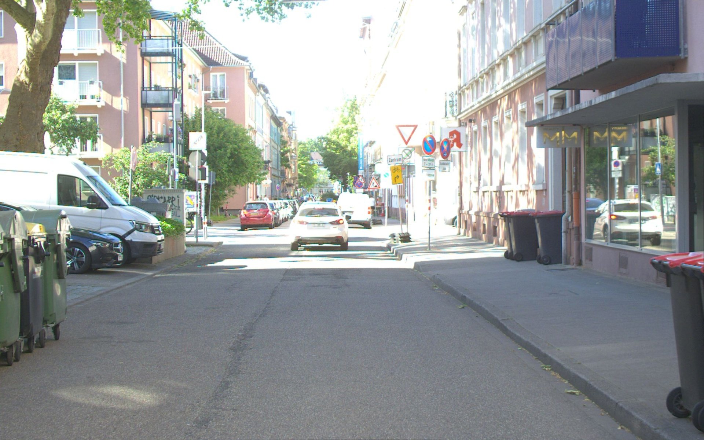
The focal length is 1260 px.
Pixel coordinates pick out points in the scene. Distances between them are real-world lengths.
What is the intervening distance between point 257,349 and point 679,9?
296 inches

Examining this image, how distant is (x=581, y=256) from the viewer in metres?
24.4

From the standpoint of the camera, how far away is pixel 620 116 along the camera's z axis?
775 inches

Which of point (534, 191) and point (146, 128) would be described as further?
point (146, 128)

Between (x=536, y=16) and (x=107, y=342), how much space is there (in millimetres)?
18881

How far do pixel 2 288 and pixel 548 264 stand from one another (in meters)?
16.6

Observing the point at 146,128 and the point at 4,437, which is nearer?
the point at 4,437

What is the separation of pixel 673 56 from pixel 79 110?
4688cm

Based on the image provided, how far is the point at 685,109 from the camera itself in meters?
17.4

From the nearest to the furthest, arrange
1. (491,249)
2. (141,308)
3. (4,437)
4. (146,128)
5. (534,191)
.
(4,437) < (141,308) < (534,191) < (491,249) < (146,128)

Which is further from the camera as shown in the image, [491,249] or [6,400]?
[491,249]

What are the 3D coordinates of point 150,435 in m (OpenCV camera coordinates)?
(-1.31, 1.43, 8.23)

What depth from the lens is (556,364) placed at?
1150 cm

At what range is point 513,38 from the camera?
34097 millimetres

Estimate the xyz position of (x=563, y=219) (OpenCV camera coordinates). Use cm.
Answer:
(424, 8, 2500)

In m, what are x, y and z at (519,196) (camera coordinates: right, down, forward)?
(4.51, -0.50, 33.32)

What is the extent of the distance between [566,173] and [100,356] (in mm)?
16133

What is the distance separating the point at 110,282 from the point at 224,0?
1833 cm

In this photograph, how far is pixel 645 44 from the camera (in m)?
16.6

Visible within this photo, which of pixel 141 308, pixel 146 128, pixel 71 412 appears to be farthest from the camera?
pixel 146 128

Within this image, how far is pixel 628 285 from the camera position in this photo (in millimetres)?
19313

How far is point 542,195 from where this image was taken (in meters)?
29.5

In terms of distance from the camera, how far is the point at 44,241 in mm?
12264
